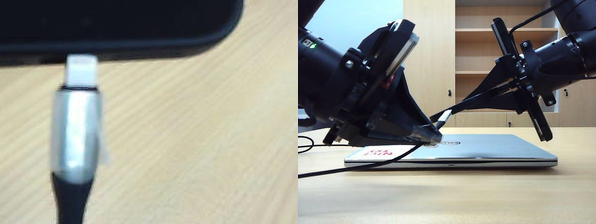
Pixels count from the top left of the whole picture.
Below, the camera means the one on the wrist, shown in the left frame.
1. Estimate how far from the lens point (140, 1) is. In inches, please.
3.4 in
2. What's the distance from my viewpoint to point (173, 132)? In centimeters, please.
22.2 cm
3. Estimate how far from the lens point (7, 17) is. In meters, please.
0.081 m
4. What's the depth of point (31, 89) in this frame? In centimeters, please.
18.6 cm
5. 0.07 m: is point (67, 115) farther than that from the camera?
yes
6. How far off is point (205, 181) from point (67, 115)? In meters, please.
0.142 m
